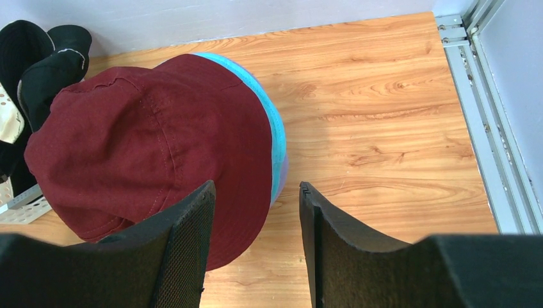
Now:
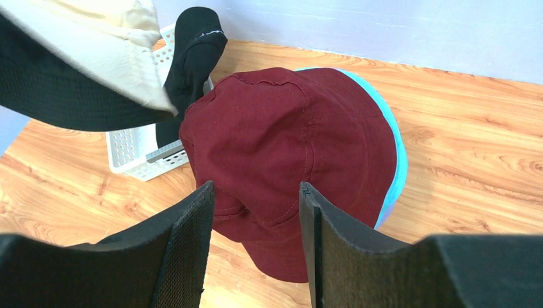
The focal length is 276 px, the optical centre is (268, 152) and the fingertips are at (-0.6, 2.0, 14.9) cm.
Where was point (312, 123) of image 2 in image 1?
[157, 111]
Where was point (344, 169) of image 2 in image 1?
[201, 143]
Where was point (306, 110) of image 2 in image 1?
[143, 100]
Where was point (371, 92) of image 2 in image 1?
[227, 64]
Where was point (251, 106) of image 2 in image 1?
[82, 114]
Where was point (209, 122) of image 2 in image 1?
[42, 145]
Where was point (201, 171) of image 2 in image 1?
[49, 197]
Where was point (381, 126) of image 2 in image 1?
[242, 93]
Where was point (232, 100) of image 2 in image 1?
[62, 114]
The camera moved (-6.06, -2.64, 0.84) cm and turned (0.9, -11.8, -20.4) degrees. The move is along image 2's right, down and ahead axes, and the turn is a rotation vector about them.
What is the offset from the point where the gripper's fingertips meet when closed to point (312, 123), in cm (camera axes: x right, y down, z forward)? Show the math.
Match in image 1: (157, 111)
Lens distortion: small
Without the rotation = (157, 111) rotated by (-0.9, 11.8, 20.4) degrees = (237, 93)
Disparity in x = 237 - 312 = -75 px
Pixels from centre = 237 - 268 = -31 px
Depth = (focal length * move right - pixels from centre * move ahead) / disparity = (276 * (-6.06) - (-31) * 0.84) / (-75) = (-1672.56 - (-26.04)) / (-75) = -1646.52 / (-75) = 22.0 cm
Right of the camera = (x - centre x) * depth / focal length = (312 - 268) * 22.0 / 276 = 3.5 cm
Down from the camera = (y - centre y) * depth / focal length = (123 - 152) * 22.0 / 276 = -2.3 cm
From the fingertips = (right, down, depth) - fingertips = (3.5, -2.3, 22.0) - (-0.6, 2.0, 14.9) = (4.1, -4.3, 7.1) cm
Between the fingers? no
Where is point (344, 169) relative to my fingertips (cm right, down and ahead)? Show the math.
Match in image 1: (201, 143)
Lens distortion: small
Without the rotation = (201, 143) rotated by (-0.9, 11.8, 20.4) degrees = (264, 135)
Disparity in x = 264 - 344 = -80 px
Pixels from centre = 264 - 268 = -4 px
Depth = (focal length * move right - pixels from centre * move ahead) / disparity = (276 * (-6.06) - (-4) * 0.84) / (-80) = (-1672.56 - (-3.36)) / (-80) = -1669.2 / (-80) = 20.9 cm
Right of the camera = (x - centre x) * depth / focal length = (344 - 268) * 20.9 / 276 = 5.8 cm
Down from the camera = (y - centre y) * depth / focal length = (169 - 152) * 20.9 / 276 = 1.3 cm
From the fingertips = (right, down, depth) - fingertips = (5.8, 1.3, 20.9) - (-0.6, 2.0, 14.9) = (6.4, -0.7, 6.0) cm
Between the fingers? no
